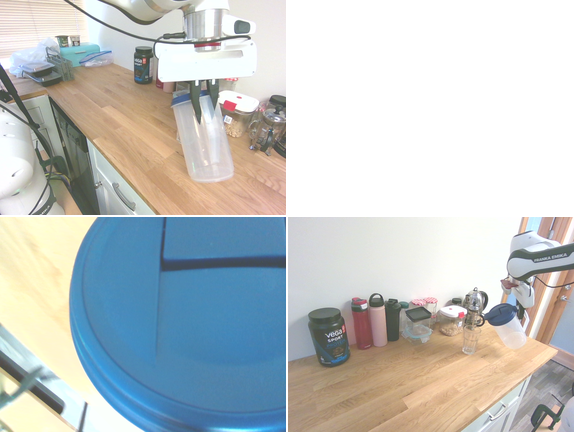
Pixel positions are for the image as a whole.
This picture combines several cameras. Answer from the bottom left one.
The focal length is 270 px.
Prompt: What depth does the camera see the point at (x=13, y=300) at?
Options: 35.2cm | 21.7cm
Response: 35.2cm

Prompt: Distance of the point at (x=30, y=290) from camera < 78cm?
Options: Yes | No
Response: Yes

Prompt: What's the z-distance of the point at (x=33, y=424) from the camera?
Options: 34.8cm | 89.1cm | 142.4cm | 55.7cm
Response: 55.7cm

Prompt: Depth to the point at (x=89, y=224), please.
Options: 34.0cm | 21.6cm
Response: 34.0cm

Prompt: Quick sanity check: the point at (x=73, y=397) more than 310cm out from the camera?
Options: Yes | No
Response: No

